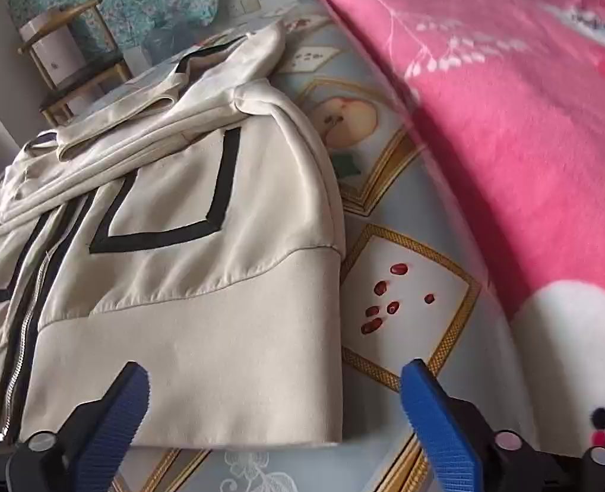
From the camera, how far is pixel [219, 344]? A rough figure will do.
174 millimeters

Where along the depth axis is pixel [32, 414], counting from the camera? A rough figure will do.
171 millimeters

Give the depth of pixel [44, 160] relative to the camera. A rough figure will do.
419 millimeters

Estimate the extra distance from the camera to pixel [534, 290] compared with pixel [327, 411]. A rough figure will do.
43 millimeters

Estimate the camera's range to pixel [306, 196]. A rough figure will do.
191 millimeters

